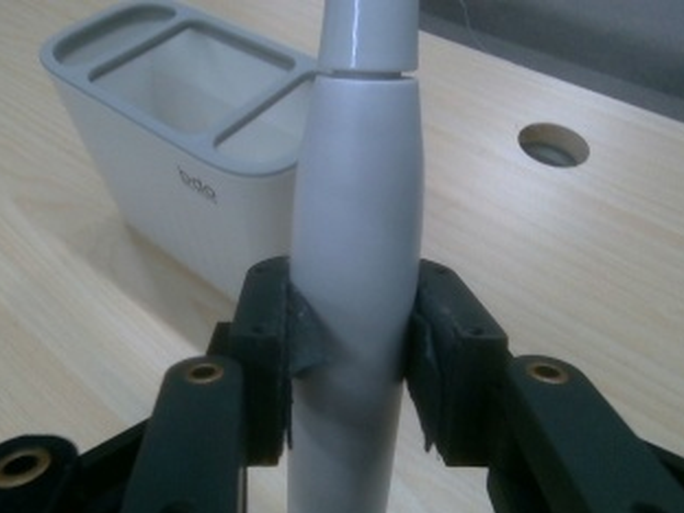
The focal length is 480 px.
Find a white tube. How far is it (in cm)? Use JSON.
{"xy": [358, 172], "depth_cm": 8.0}
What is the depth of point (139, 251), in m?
0.29
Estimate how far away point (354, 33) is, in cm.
7.7
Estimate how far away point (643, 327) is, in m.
0.26
